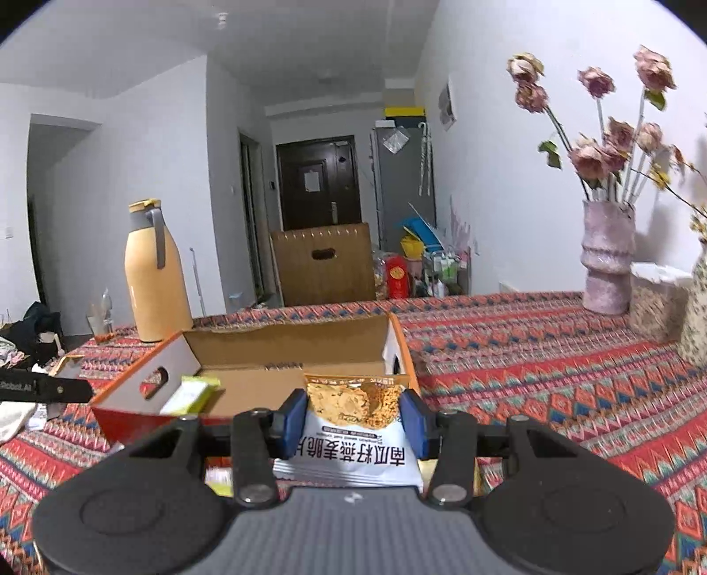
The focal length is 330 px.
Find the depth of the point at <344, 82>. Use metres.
about 3.49 metres

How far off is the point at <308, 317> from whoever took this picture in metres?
about 0.70 metres

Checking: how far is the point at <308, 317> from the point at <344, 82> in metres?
about 4.16 metres

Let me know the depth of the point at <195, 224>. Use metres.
about 2.65 metres

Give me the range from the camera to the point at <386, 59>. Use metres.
about 2.66 metres

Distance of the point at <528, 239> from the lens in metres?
about 1.20 metres

